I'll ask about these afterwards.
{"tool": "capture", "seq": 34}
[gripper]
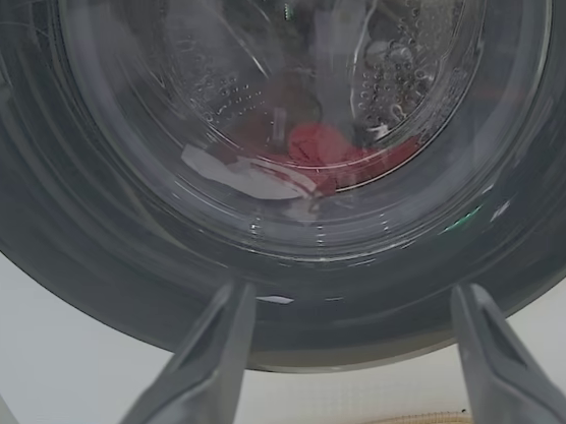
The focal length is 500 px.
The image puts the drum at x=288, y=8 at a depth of 355 millimeters.
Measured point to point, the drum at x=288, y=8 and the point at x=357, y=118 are 96 millimeters apart.
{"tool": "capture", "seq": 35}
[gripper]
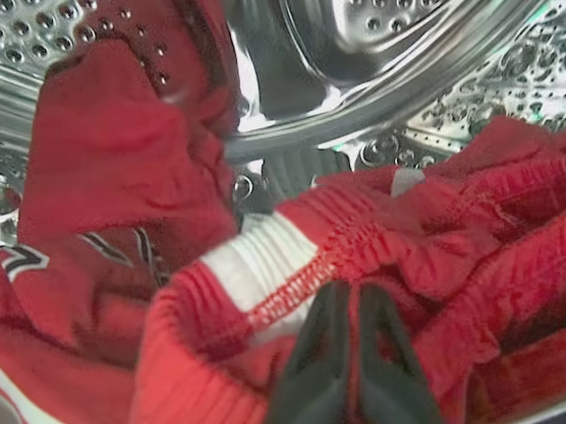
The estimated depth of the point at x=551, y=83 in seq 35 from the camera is 250 millimeters.
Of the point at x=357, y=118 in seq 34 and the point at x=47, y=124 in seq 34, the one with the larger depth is the point at x=357, y=118 in seq 34.
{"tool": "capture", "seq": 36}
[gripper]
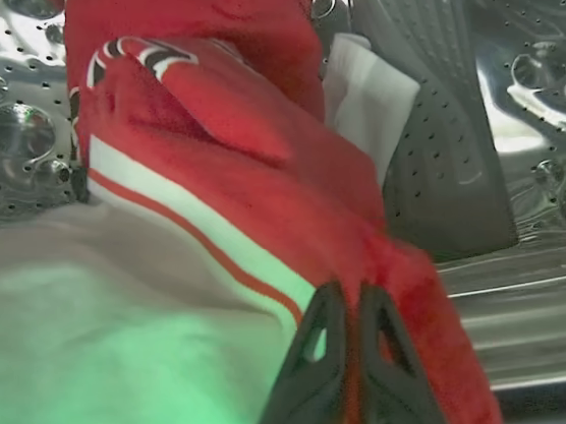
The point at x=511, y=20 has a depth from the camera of 237 millimeters.
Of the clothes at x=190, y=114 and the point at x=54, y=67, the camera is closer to the clothes at x=190, y=114.
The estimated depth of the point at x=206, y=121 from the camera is 191 millimeters.
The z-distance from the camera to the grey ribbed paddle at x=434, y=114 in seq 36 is 220 millimeters.
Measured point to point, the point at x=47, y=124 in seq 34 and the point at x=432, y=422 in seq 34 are 368 millimeters apart.
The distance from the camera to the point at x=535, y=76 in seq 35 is 260 millimeters.
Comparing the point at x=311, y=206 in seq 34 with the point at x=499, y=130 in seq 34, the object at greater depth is the point at x=311, y=206 in seq 34.
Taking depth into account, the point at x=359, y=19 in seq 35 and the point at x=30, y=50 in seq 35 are 196 millimeters apart.
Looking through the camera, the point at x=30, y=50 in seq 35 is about 322 millimeters away.
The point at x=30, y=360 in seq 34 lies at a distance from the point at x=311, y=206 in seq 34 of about 253 millimeters.
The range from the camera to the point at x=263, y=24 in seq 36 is 229 millimeters.
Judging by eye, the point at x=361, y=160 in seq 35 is 320 millimeters from the camera.
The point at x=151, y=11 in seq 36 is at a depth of 226 millimeters.
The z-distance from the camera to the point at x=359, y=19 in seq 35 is 310 millimeters.
